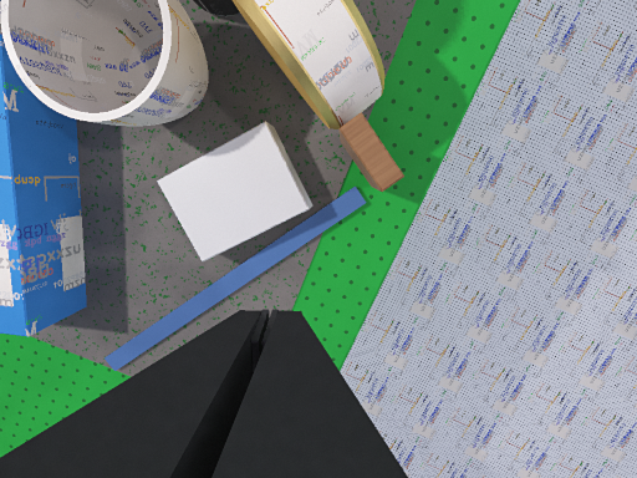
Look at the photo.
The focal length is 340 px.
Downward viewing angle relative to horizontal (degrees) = 78
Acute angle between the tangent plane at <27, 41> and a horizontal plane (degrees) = 89
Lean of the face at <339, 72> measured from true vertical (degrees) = 49
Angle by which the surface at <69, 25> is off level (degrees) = 82
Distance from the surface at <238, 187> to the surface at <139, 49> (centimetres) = 10.9
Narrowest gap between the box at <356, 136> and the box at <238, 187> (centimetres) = 3.4
